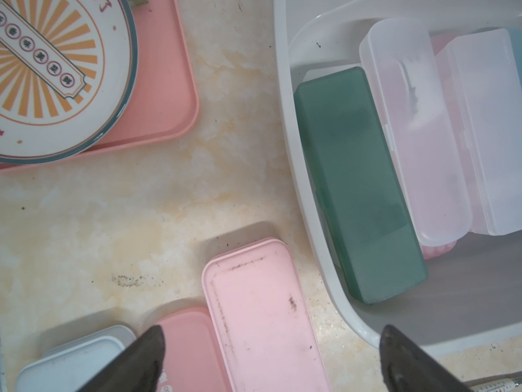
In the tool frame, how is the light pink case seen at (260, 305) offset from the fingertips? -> left: 0.4 centimetres, then down: 8.4 centimetres, then forward: 8.2 centimetres
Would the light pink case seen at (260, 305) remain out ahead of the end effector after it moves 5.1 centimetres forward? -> yes
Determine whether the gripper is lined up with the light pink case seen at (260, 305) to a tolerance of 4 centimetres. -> no
